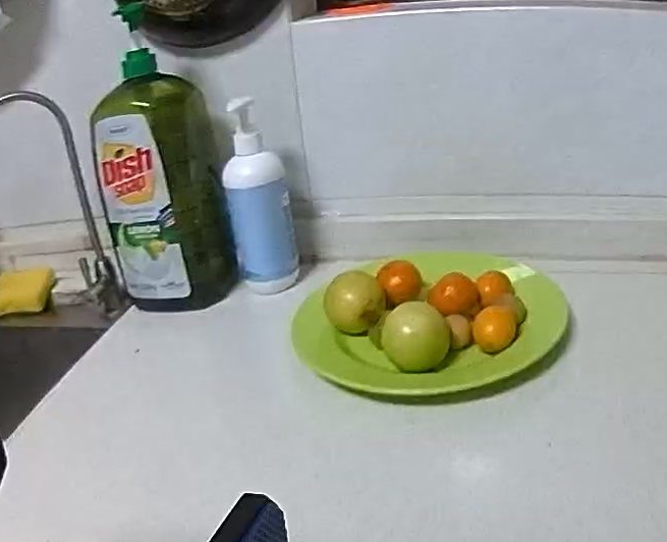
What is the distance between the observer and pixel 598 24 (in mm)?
502

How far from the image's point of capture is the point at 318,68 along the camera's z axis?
0.599 meters

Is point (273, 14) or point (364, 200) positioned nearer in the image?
point (273, 14)

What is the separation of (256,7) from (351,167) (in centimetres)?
19.1

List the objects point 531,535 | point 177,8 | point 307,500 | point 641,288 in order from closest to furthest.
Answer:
1. point 531,535
2. point 307,500
3. point 641,288
4. point 177,8

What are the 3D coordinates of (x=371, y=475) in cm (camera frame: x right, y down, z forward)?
(2.0, 12.3, 36.7)

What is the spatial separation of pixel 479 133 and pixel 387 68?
0.109 m

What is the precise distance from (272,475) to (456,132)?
0.367 m

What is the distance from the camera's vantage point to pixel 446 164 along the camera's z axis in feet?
1.986

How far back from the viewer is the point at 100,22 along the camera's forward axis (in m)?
0.641

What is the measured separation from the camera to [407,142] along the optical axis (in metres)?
0.606

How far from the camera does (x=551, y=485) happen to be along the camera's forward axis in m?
0.330

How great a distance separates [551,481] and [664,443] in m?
0.080

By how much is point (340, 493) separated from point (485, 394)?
0.421ft

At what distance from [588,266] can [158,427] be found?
41.4cm

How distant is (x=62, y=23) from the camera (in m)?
0.656

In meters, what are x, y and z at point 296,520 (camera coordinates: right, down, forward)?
(-0.026, 0.141, 0.343)

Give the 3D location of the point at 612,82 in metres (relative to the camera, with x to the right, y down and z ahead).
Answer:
(0.247, -0.180, 0.520)

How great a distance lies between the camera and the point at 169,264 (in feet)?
1.935

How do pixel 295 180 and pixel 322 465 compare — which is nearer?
pixel 322 465

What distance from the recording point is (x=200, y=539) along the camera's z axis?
34.0 cm

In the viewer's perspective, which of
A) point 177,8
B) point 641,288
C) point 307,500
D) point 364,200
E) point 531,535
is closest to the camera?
point 531,535

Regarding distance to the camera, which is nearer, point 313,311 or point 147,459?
point 147,459
